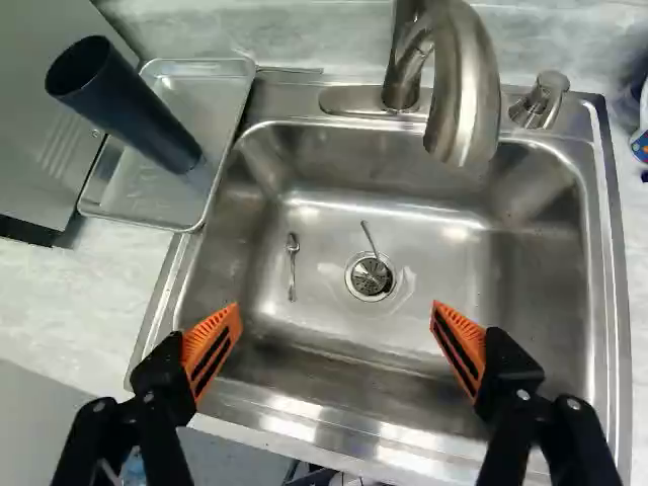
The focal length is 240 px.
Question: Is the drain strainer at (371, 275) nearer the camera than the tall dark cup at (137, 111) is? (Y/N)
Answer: N

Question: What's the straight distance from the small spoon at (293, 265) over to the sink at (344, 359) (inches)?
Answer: Straight line: 8.9 in.

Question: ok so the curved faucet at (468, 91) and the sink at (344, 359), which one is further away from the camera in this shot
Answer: The sink is more distant.

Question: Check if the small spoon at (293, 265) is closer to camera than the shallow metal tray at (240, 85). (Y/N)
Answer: N

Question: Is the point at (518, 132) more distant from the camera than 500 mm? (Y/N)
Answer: N

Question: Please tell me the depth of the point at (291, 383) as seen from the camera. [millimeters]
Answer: About 341 mm from the camera.

